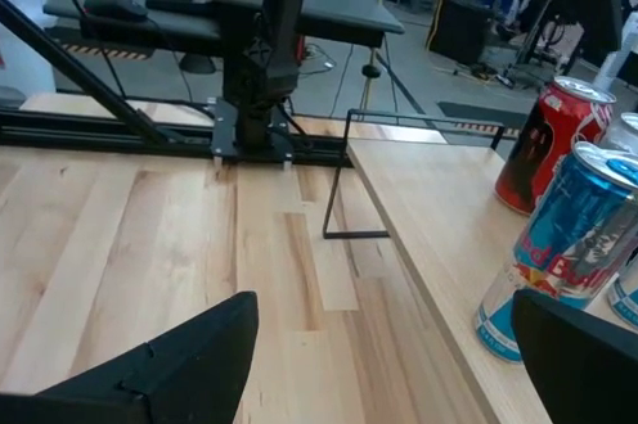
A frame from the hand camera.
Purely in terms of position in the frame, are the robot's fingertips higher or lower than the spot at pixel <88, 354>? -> higher
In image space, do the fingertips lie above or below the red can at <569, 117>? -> below
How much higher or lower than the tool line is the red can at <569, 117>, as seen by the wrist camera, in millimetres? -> up by 24 mm
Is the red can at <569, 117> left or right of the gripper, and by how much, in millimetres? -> right by 174 mm
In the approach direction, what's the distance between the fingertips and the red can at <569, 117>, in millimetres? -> 268 mm
